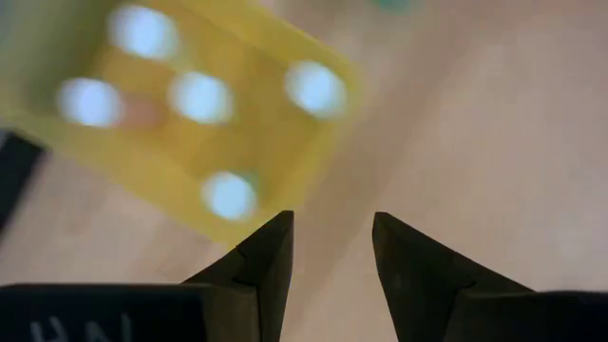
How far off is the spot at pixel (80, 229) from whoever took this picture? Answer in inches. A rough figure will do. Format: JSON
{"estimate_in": 9}

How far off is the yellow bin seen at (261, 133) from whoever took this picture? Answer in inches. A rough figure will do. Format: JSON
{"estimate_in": 9}

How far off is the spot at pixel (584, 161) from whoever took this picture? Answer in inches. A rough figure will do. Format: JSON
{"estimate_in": 10}

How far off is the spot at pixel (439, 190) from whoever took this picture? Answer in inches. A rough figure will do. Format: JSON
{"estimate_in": 9}

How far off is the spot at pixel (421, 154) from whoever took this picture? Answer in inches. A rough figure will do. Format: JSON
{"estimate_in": 9}

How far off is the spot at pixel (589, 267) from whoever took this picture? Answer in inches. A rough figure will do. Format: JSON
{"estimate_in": 10}

